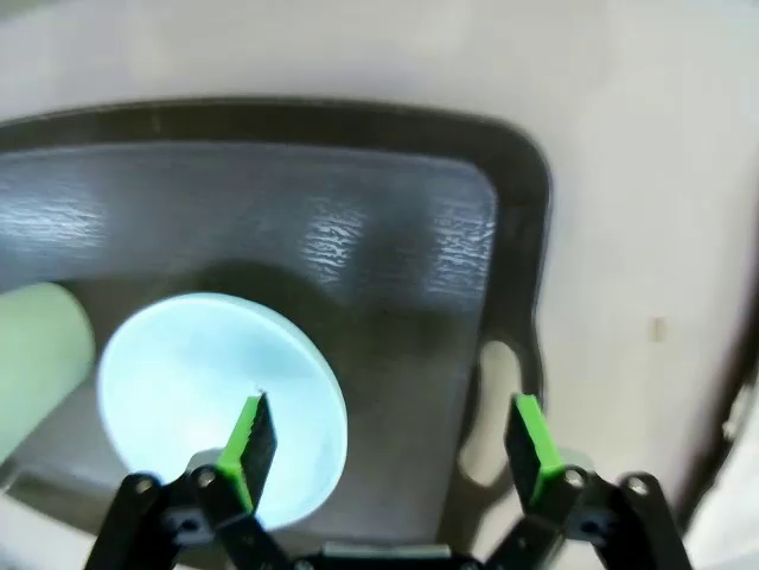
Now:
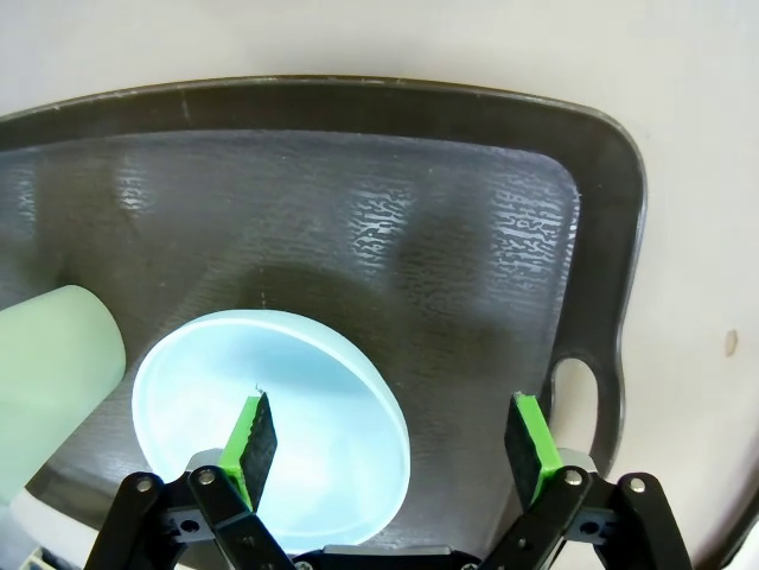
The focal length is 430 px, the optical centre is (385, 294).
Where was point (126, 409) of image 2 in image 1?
[93, 398]
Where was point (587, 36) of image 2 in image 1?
[506, 58]
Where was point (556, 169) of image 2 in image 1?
[474, 175]
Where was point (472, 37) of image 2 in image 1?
[404, 62]
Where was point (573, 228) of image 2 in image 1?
[489, 226]
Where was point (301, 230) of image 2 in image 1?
[254, 230]
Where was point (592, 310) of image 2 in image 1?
[509, 297]
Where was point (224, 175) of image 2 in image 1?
[188, 181]
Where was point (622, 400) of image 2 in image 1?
[539, 376]
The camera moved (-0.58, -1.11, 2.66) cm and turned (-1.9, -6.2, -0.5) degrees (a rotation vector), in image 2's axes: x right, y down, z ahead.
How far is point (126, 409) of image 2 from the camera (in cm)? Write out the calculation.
Same point in image 1: (93, 398)
Lens distortion: too large to triangulate
Depth by eye ≈ 22.1 cm
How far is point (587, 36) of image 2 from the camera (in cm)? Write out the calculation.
Same point in image 1: (506, 58)
Lens distortion: too large to triangulate
Depth by eye ≈ 14.2 cm
